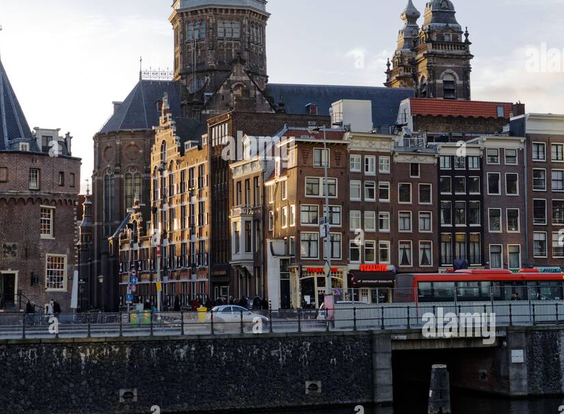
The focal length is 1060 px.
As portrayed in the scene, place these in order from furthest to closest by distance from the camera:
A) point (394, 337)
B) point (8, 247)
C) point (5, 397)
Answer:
point (8, 247) → point (394, 337) → point (5, 397)

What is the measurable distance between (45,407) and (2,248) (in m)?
25.9

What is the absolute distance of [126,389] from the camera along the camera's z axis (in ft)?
164

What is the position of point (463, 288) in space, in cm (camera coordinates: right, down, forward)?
(1092, 494, 6415)

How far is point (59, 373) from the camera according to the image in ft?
161

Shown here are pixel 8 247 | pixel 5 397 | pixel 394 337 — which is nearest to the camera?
pixel 5 397

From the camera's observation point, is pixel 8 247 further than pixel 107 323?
Yes

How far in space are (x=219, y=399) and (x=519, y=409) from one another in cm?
1492

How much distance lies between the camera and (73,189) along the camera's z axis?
75859 mm

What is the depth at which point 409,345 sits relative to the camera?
56584 mm

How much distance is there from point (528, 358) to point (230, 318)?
16405mm

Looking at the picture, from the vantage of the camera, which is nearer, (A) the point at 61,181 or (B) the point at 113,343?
(B) the point at 113,343

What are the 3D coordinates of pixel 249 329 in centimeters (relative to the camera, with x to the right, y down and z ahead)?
(-165, 626, 5411)

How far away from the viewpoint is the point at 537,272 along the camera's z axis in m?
67.6

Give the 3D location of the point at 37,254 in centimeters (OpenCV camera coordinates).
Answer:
(-1696, 328, 7305)

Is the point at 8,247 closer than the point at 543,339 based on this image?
No

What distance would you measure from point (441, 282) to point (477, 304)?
178 inches

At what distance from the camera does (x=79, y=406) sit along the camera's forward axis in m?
49.0

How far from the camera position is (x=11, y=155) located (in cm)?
7272

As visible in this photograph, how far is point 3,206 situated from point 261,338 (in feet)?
89.1

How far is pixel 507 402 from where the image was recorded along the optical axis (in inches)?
2218

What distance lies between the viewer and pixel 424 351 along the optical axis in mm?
64161

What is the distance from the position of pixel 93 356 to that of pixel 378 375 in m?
14.8
